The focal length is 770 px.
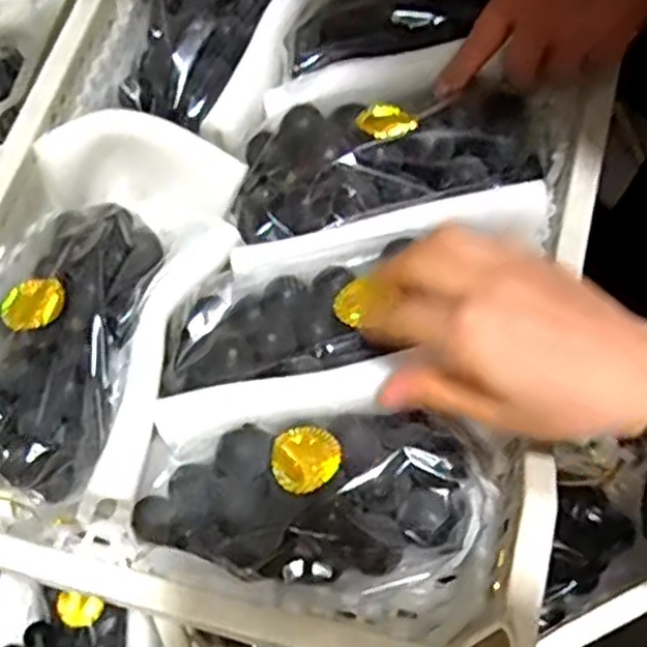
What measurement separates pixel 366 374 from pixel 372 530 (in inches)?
3.36

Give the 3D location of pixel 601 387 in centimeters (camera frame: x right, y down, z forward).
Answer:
(11.3, 2.7, 31.6)

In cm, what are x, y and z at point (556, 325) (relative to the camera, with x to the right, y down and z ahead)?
(9.6, 0.2, 32.3)

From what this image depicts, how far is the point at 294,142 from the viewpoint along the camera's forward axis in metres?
0.485

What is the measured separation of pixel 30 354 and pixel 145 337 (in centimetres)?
6.6

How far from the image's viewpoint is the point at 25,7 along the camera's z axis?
0.872 m

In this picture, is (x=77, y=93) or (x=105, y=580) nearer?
(x=105, y=580)

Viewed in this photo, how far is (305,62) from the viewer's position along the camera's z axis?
533 millimetres

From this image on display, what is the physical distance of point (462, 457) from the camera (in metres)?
0.397

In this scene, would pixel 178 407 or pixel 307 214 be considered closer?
pixel 178 407

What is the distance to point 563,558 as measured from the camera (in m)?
0.496

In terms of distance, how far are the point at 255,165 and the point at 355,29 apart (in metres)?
0.118

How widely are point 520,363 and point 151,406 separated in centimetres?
21.0

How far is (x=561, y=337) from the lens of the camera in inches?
12.64

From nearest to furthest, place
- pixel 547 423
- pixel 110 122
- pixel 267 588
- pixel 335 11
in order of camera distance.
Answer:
pixel 547 423, pixel 267 588, pixel 110 122, pixel 335 11

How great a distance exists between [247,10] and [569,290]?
334 millimetres

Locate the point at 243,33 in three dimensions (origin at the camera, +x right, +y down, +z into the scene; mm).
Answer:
(-56, -199, 553)

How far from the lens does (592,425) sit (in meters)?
0.324

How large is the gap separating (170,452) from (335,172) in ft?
0.638

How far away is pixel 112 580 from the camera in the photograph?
0.355 m

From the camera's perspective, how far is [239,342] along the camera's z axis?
442 mm

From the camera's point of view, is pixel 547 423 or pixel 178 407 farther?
pixel 178 407

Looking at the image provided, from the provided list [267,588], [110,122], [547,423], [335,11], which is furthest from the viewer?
[335,11]
